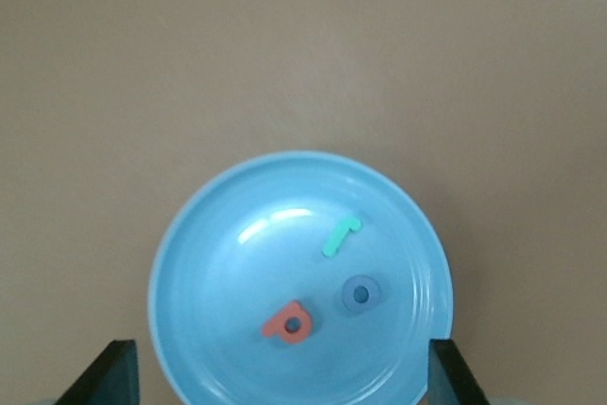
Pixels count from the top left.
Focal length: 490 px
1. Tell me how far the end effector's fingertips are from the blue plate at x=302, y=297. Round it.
About 17 centimeters.
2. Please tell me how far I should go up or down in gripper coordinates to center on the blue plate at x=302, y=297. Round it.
Down: 4 centimeters.
